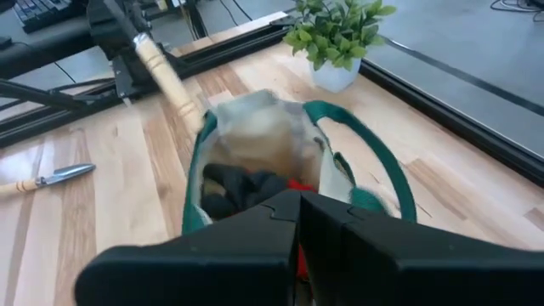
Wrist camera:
depth from camera for point (x=87, y=203)
Roughly is fine.
Answer:
about 394 mm
What depth would a depth sensor at the camera report for point (x=411, y=117)? Roughly is fine.
Answer:
about 417 mm
Does point (x=409, y=85) appear closer to the camera than point (x=220, y=75) in this picture?
Answer:
yes
